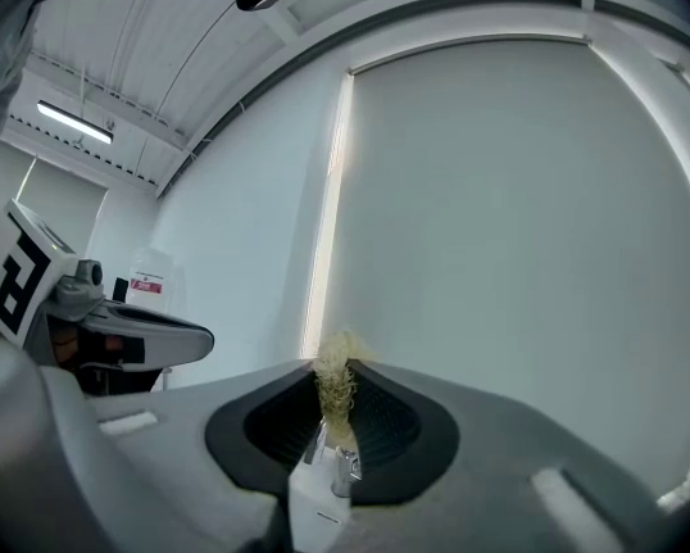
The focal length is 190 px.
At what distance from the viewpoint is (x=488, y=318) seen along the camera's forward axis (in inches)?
15.43

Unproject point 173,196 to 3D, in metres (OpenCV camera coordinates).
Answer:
(-2.211, -1.004, 1.884)

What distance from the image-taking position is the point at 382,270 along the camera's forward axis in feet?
1.787

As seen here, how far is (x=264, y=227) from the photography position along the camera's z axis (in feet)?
2.029

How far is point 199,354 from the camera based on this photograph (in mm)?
125

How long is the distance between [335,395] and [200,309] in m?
0.912

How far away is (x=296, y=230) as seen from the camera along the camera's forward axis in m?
0.549

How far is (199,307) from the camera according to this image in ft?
2.467

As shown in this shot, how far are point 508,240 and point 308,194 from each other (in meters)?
0.589

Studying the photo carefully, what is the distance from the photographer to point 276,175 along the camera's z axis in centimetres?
67.4

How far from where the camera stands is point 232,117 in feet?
4.487

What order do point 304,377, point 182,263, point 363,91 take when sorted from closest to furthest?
point 304,377 → point 363,91 → point 182,263

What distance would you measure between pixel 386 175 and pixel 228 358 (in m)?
0.815

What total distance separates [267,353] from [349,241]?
0.412 m

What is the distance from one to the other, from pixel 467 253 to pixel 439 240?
0.264 ft

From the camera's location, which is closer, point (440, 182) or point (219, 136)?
point (440, 182)

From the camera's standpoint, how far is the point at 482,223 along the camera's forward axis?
436mm

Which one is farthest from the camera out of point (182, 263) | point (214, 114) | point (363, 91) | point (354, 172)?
point (214, 114)

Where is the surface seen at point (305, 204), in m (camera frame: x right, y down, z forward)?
(-0.123, -0.226, 0.580)

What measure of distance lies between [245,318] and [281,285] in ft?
0.591

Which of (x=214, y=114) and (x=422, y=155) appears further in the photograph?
(x=214, y=114)

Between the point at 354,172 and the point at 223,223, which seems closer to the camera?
the point at 354,172

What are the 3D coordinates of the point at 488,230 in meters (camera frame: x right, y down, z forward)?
(0.368, -0.114, 0.428)
